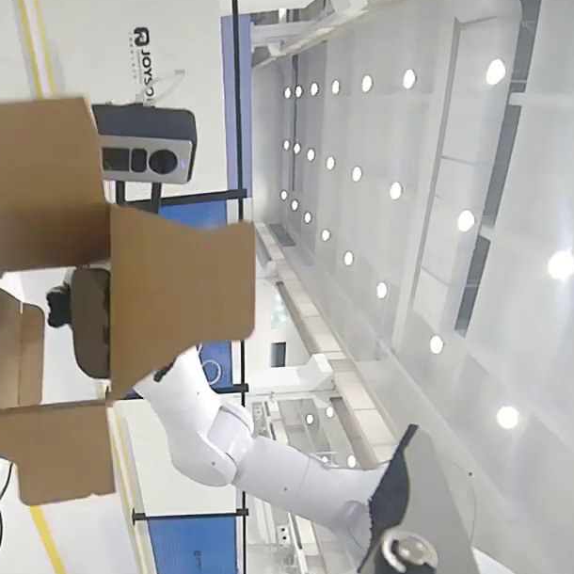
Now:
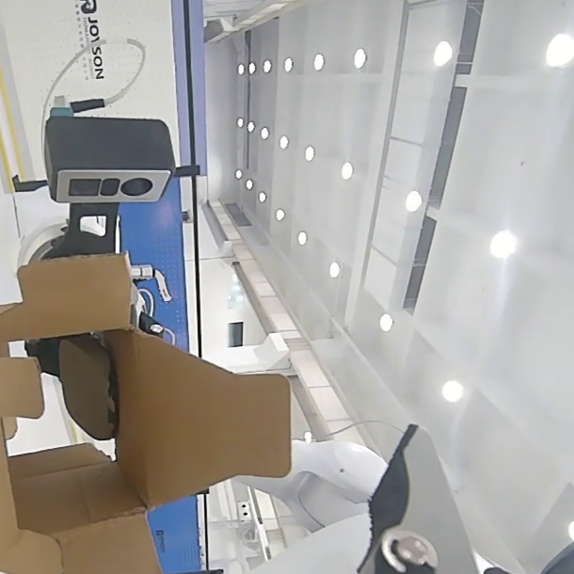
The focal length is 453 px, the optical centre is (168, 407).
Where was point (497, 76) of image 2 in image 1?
[552, 94]
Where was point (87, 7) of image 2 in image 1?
[140, 40]
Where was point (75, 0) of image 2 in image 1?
[129, 34]
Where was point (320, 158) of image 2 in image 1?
[367, 178]
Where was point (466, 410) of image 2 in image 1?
[522, 438]
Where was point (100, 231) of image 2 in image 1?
hidden
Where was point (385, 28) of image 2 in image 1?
[435, 49]
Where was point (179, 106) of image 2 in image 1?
[227, 130]
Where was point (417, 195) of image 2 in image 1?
[469, 214]
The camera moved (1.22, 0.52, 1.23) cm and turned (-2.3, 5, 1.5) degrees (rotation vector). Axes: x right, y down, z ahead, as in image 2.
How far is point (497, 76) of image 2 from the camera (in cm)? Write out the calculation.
Match in image 1: (552, 94)
Lens distortion: too large to triangulate
Estimated depth ≈ 355.8 cm
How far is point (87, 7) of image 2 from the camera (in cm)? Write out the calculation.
Match in image 1: (140, 40)
Lens distortion: too large to triangulate
Estimated depth ≈ 230.8 cm
